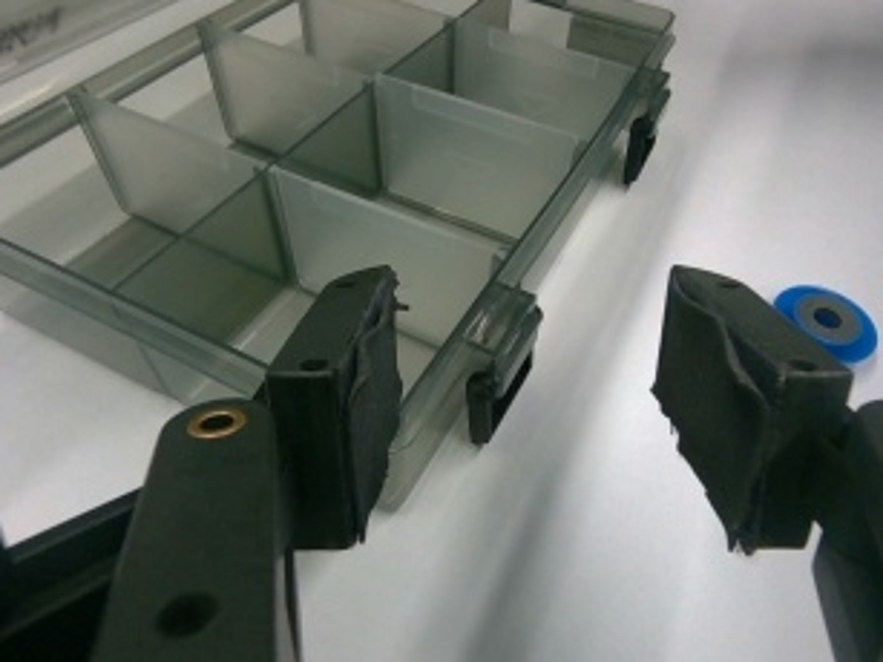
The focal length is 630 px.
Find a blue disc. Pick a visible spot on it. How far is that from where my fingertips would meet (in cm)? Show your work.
Where the fingertips would meet: pixel (546, 378), depth ≈ 11.2 cm
Blue disc: pixel (826, 315), depth ≈ 17.8 cm
Forward = object depth - fingertip depth = 17.8 - 11.2 = 6.6 cm
Right of the fingertips ≈ 8.7 cm
Down from the fingertips ≈ -1.4 cm
Total distance = √(forward² + right² + down²) = √(6.6² + 8.7² + (-1.4)²) = 11.0 cm
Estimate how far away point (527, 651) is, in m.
0.121
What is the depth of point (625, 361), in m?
0.170
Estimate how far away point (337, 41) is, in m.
0.228
